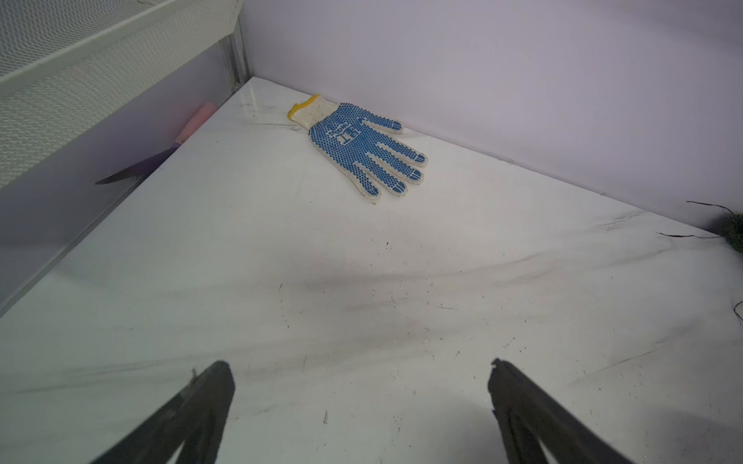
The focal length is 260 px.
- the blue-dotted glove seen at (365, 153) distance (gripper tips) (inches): 13.0
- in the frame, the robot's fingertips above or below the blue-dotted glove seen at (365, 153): below
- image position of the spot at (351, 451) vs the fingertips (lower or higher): lower
